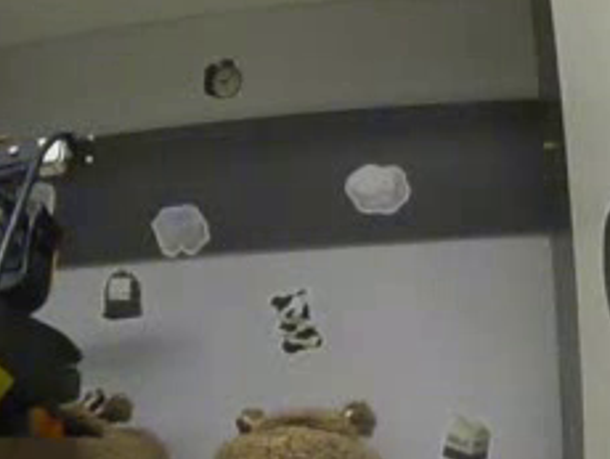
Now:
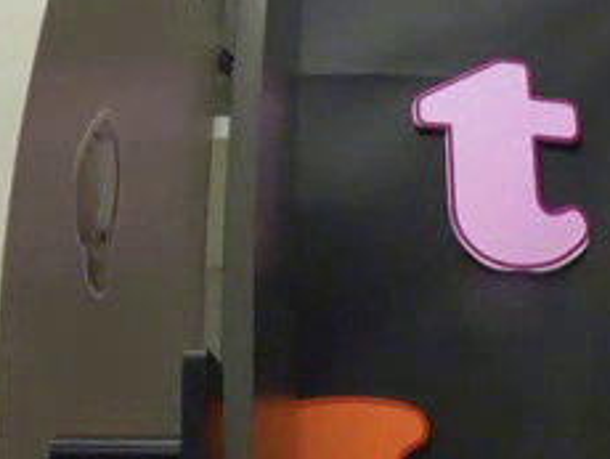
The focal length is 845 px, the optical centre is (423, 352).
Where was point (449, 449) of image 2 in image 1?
out of view
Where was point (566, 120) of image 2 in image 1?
out of view
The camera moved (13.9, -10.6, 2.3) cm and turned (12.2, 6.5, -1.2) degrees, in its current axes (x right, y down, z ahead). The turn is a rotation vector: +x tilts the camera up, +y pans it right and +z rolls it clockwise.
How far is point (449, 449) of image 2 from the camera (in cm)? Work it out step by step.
In image 1: out of view, so can't triangulate
Depth ≈ 77.1 cm
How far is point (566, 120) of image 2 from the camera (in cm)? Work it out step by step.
In image 1: out of view, so can't triangulate
Depth ≈ 84.0 cm
